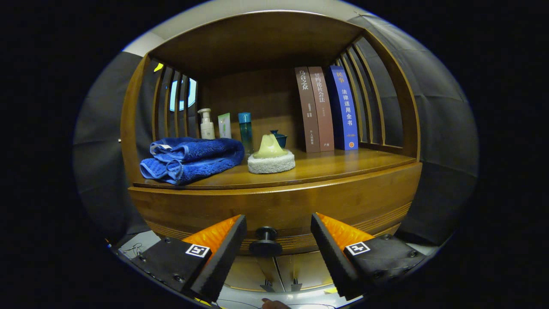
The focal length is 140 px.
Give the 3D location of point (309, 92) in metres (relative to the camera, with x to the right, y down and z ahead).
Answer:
(0.078, -0.191, 0.304)

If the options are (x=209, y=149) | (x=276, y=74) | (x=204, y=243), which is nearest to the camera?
(x=204, y=243)

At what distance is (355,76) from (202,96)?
558 mm

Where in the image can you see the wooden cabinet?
[398, 129]

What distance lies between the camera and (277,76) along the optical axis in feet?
1.465

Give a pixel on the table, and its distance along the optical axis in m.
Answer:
(343, 165), 0.193 m

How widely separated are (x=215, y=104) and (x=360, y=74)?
517mm

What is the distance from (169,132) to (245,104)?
11.58 inches

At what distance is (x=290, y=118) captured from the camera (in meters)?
0.480

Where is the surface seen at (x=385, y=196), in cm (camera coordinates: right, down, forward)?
(15.0, 5.7, 14.5)

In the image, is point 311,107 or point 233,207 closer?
point 233,207

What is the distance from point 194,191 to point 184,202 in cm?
2.3

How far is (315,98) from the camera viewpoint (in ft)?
1.015

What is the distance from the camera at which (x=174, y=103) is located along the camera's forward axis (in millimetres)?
307

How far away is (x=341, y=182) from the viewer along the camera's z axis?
0.144 m

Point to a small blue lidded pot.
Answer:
[279, 137]

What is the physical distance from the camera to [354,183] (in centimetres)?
14.1

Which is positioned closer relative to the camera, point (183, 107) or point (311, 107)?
point (311, 107)

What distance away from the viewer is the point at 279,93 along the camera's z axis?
18.16 inches

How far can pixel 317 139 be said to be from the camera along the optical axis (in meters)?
0.331

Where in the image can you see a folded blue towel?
(191,159)
